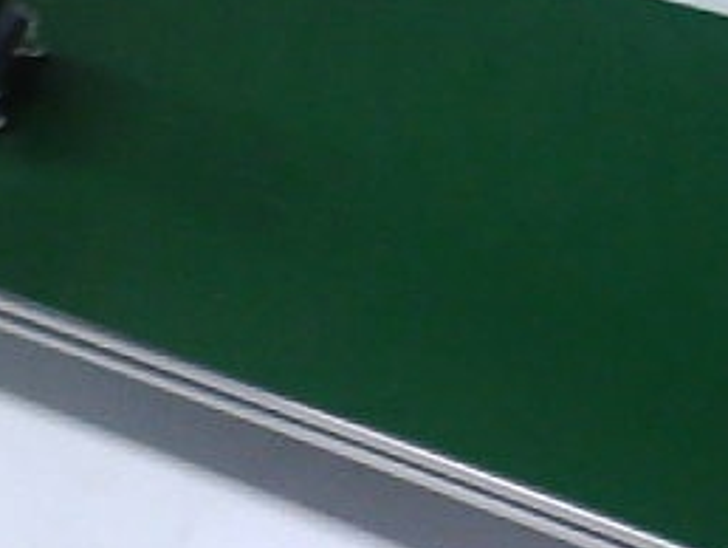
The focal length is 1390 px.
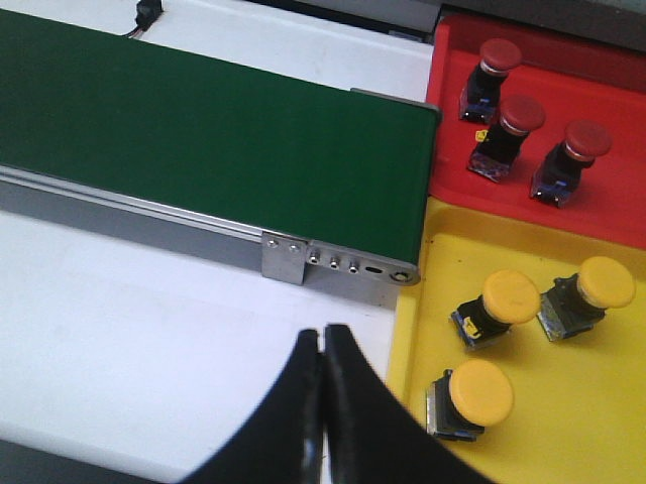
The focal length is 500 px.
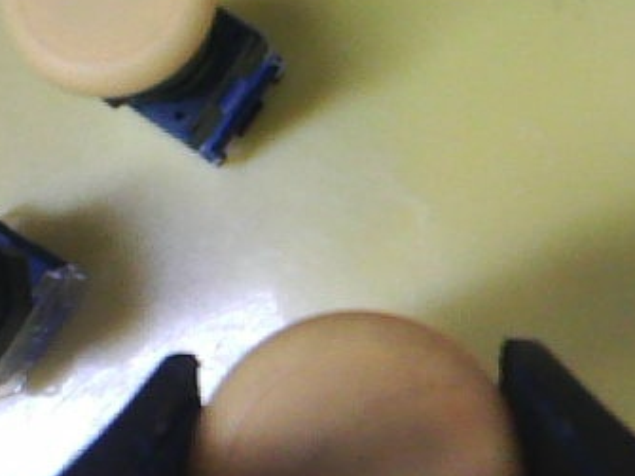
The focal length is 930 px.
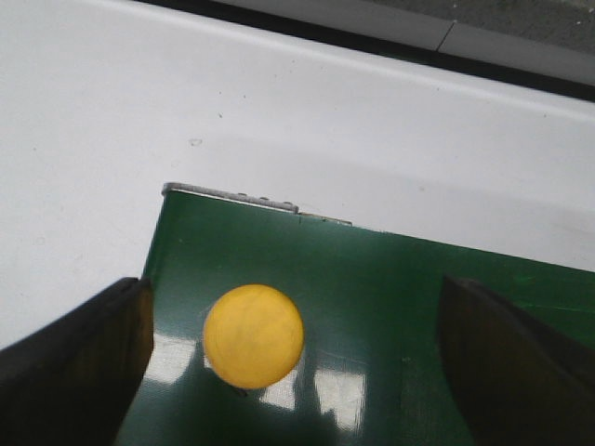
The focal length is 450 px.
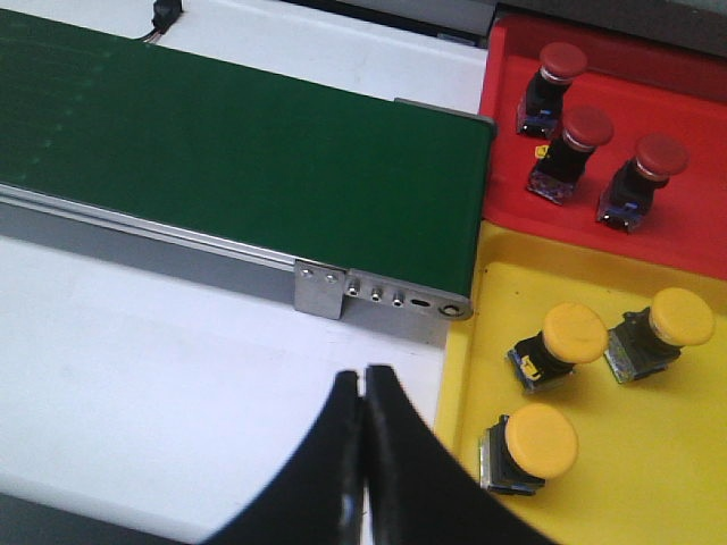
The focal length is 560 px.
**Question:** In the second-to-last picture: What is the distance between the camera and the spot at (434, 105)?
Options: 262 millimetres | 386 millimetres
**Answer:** 386 millimetres

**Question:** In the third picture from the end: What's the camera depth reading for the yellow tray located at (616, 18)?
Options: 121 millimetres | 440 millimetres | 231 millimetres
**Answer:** 231 millimetres

